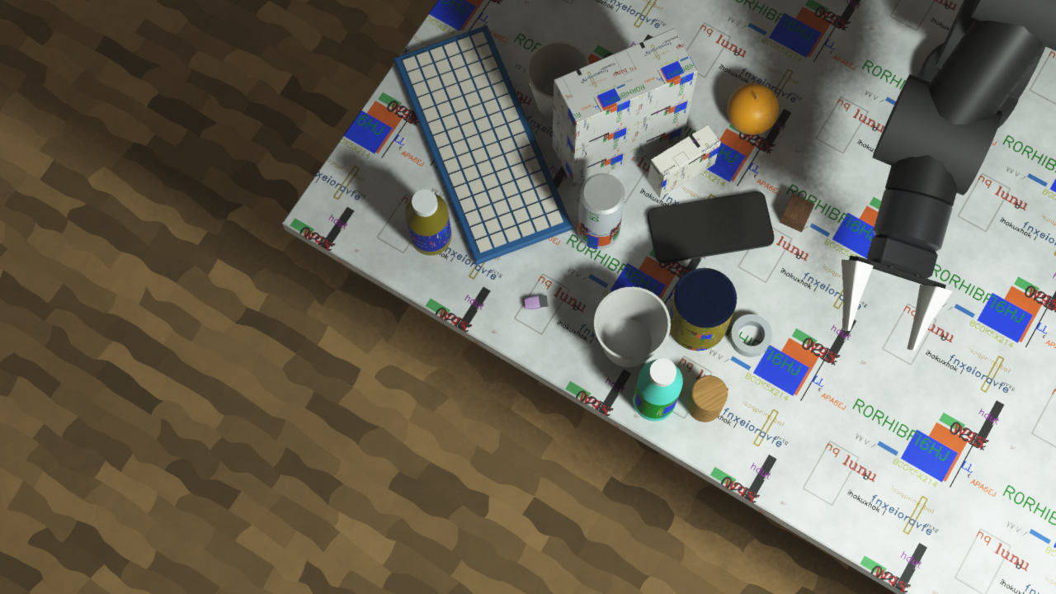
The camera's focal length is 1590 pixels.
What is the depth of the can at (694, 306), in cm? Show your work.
True span ≈ 7.2 cm
Opposite edges: (672, 297), (729, 320)
Span in pixels = √((729 - 672)² + (320 - 297)²) = 61 px
Distance from the camera = focal length · true span / span in pixels = 1590 · 7.2 / 61 = 187.7 cm
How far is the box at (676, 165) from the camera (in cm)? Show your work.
True span ≈ 10.2 cm
Opposite edges: (648, 183), (718, 139)
Span in pixels = √((718 - 648)² + (183 - 139)²) = 83 px
Distance from the camera = focal length · true span / span in pixels = 1590 · 10.2 / 83 = 195.4 cm
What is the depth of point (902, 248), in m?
1.707
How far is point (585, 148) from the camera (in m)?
1.922
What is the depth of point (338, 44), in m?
3.060
